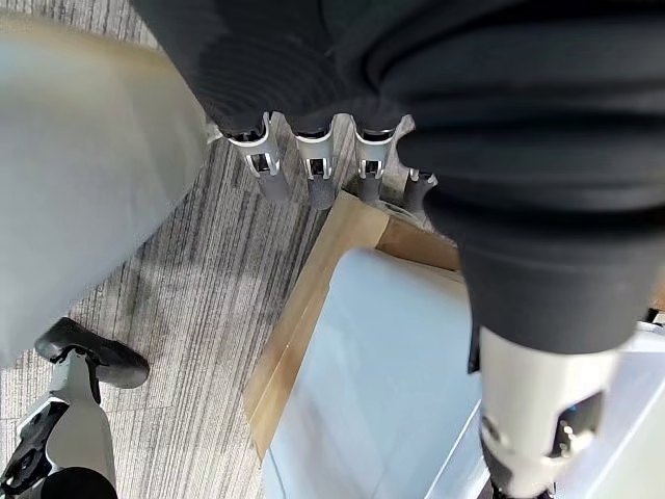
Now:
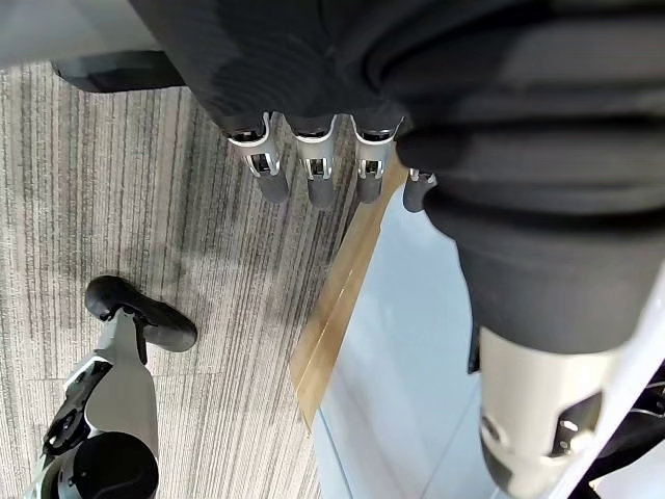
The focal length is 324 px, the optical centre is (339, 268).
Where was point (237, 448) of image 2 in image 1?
[187, 478]
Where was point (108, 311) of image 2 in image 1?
[59, 353]
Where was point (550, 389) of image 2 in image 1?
on the gripper
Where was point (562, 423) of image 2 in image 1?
on the gripper
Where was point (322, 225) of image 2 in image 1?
[278, 264]
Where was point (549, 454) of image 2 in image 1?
on the gripper
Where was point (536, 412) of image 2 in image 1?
on the gripper
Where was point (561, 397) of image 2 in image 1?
on the gripper
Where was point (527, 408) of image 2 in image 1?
on the gripper
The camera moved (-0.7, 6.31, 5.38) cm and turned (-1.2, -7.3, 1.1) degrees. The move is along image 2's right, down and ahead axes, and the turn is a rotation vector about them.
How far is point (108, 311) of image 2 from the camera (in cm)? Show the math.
Match in image 1: (59, 353)
Lens distortion: small
Without the rotation = (59, 353) rotated by (1.2, 7.3, -1.1) degrees = (127, 343)
Disparity in y = 343 - 311 = 32 px
Pixels from centre = 343 - 268 = 75 px
Depth = (focal length * move down - pixels from centre * move ahead) / disparity = (324 * 6.31 - 75 * 5.38) / 32 = (2044.44 - 403.5) / 32 = 1640.94 / 32 = 51.3 cm
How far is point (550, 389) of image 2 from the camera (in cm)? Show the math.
Match in image 1: it moves with the camera, so can't triangulate
Depth by eye: about 6.7 cm
